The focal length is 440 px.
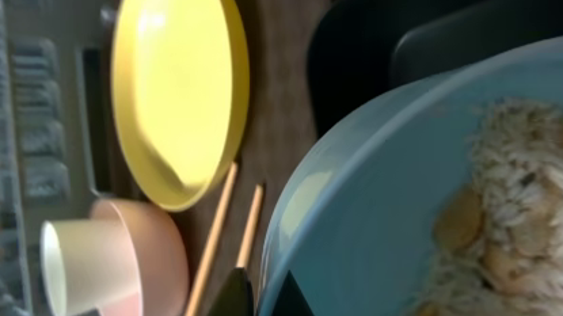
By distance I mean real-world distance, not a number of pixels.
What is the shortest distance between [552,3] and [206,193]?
0.230 m

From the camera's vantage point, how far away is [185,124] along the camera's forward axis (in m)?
0.327

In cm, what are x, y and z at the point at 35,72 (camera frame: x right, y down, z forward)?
(-23.0, -8.0, 39.4)

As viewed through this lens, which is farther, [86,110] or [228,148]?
[86,110]

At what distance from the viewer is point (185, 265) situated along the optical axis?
341mm

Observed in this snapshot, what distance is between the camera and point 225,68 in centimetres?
26.8

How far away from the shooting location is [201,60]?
0.982 feet

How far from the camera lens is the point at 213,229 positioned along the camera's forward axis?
309mm

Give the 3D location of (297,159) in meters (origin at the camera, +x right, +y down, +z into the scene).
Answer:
(0.009, 0.001, 0.244)

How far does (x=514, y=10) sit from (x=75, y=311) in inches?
13.29

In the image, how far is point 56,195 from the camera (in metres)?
0.399

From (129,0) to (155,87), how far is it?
0.072 m

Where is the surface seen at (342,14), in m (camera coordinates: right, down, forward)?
(0.022, -0.053, 0.164)

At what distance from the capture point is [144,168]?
1.187ft

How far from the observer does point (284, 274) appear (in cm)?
8.1

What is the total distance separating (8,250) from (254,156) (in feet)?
2.246

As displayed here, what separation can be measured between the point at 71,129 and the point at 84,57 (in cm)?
7.3

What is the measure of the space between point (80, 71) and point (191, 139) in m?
0.178

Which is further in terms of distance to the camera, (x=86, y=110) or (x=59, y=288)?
(x=86, y=110)

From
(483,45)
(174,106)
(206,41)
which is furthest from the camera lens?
(174,106)

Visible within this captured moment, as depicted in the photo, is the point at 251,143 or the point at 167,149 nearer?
the point at 251,143

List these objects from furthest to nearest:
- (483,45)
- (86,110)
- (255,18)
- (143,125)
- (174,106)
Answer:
(86,110) → (143,125) → (174,106) → (255,18) → (483,45)

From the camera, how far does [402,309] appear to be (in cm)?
14.0
